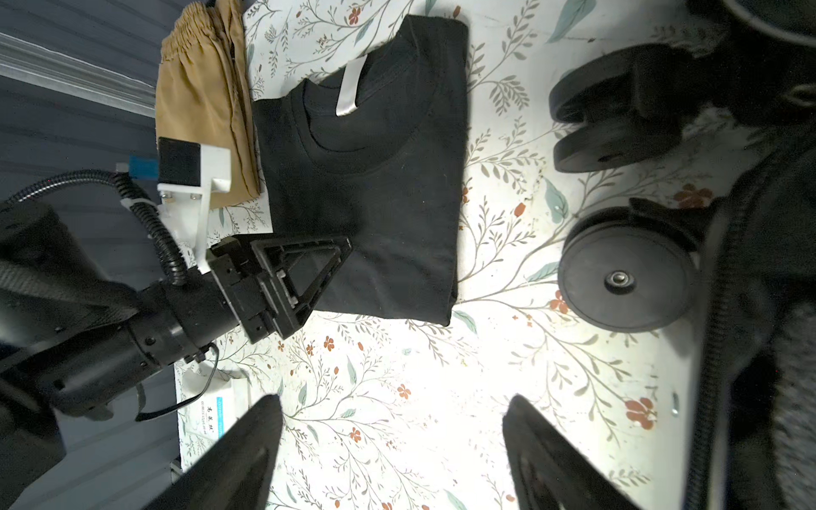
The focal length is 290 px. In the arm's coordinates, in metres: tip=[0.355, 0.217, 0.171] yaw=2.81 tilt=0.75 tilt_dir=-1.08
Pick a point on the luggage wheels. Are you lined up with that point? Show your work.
Luggage wheels: pixel (623, 279)
Going straight down, the gripper lands at: (503, 319)
Error right in the picture ≈ 0.071 m
Error up in the picture ≈ 0.036 m
Picture right, in the arm's axes = (cos(yaw), sin(yaw)) = (cos(2.81), sin(2.81)) = (-0.946, 0.326)
Picture up, in the arm's axes = (-sin(yaw), cos(yaw)) = (-0.326, -0.946)
Move = error right × picture right + error up × picture up = 0.071 × (-0.946, 0.326) + 0.036 × (-0.326, -0.946) = (-0.079, -0.011) m
Target = tip + move = (0.355, 0.217) + (-0.079, -0.011) = (0.276, 0.206) m
Length of the move = √((-0.079)² + (-0.011)²) = 0.080 m
Lined up (within 0.02 m)? 0.080 ≥ 0.02, so no
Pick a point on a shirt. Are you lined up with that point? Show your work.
Shirt: pixel (387, 177)
Going straight down, the gripper lands at: (503, 319)
Error right in the picture ≈ -0.094 m
Error up in the picture ≈ 0.114 m
Picture right, in the arm's axes = (cos(yaw), sin(yaw)) = (cos(2.81), sin(2.81)) = (-0.946, 0.326)
Picture up, in the arm's axes = (-sin(yaw), cos(yaw)) = (-0.326, -0.946)
Move = error right × picture right + error up × picture up = -0.094 × (-0.946, 0.326) + 0.114 × (-0.326, -0.946) = (0.052, -0.138) m
Target = tip + move = (0.355, 0.217) + (0.052, -0.138) = (0.407, 0.079) m
Length of the move = √(0.052² + (-0.138)²) = 0.147 m
Lined up (within 0.02 m)? 0.147 ≥ 0.02, so no
